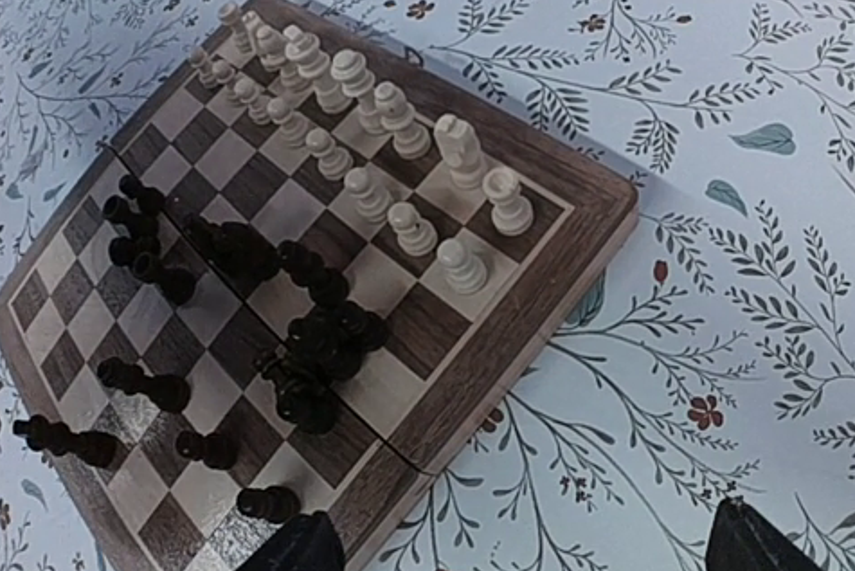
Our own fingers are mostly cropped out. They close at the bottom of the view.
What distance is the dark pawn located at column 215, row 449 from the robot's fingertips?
around 7.2 in
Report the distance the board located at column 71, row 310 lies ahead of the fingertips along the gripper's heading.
around 6.7 in
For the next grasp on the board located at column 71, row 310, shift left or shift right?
left
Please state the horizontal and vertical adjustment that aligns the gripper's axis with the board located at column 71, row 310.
left 9.7 in, down 2.8 in
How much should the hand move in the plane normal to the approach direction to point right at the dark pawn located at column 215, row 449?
left 4.8 in, down 3.5 in
